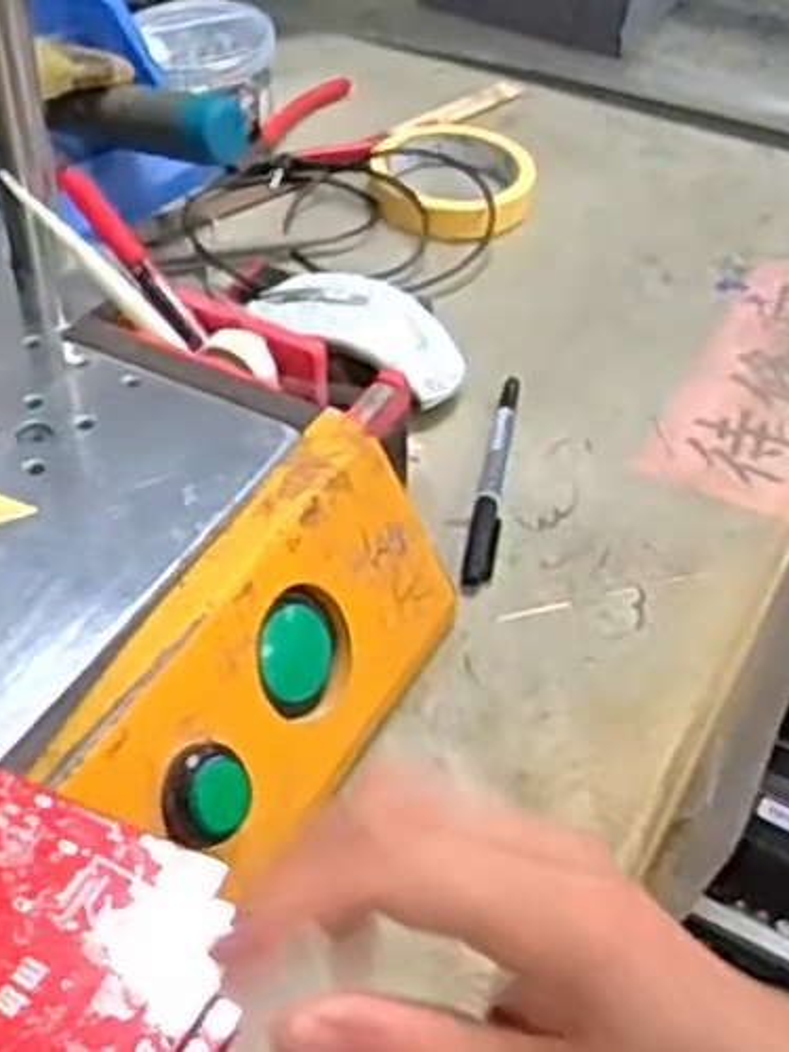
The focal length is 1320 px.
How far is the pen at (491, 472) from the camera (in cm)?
61.1
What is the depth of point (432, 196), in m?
0.764
